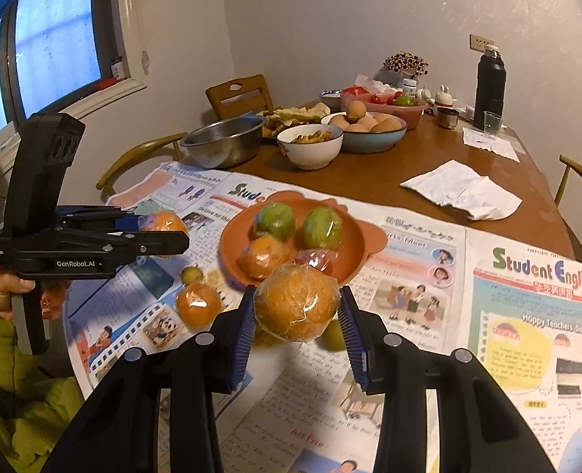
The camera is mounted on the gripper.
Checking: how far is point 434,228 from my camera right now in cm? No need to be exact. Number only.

26

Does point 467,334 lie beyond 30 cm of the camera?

No

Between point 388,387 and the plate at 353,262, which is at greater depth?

plate at 353,262

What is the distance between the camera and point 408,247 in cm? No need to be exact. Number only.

24

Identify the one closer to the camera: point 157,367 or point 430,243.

point 157,367

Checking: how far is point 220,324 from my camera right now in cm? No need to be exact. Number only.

9

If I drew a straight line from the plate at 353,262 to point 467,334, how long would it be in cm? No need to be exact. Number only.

12

